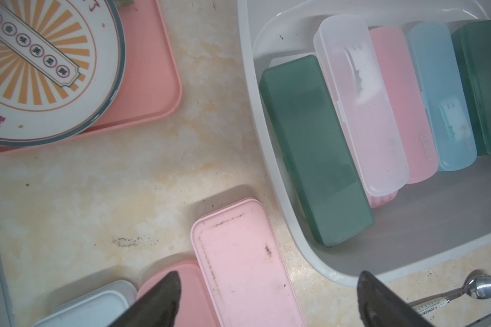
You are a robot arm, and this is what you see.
In the direction the gripper is pointing, how far off is the pink tray at pixel 148,97 in centimetres?
Answer: around 17.8cm
In the direction the gripper is pointing, how far off is the light pink case at pixel 389,41 in centimetres?
Answer: around 23.7cm
In the direction the gripper is pointing, how far off is the light blue case at pixel 429,41 in centimetres?
Answer: around 24.7cm
In the direction the gripper is pointing, how far off is the dark green case at pixel 292,86 in centimetres?
Answer: around 15.7cm
Which side would I find the dark green case at pixel 292,86 on relative to my fingers, left or right?
Answer: right
Tell me whether the pink tray at pixel 148,97 sits left of the fingers.
Answer: yes
